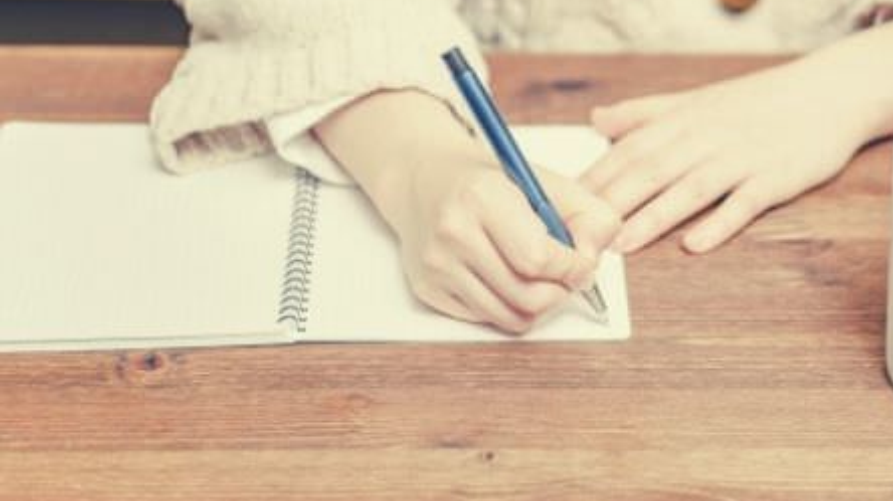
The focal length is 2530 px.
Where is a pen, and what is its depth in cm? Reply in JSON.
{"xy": [513, 159], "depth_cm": 107.4}
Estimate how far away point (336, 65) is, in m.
1.184
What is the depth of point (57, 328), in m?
1.053
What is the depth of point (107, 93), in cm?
125.7
